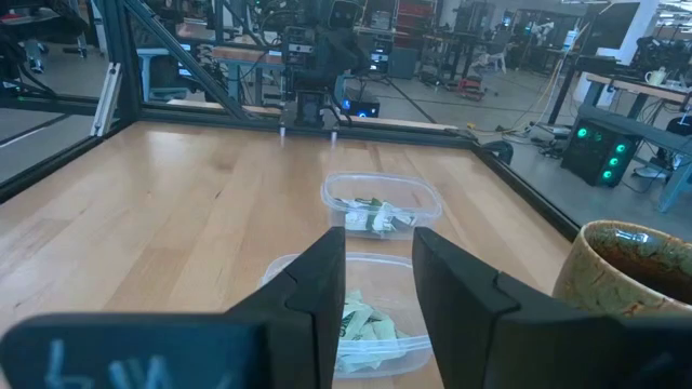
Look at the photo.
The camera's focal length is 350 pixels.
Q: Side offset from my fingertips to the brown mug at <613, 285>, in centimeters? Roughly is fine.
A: Right by 16 cm
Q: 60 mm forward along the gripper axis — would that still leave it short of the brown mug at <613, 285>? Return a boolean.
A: True
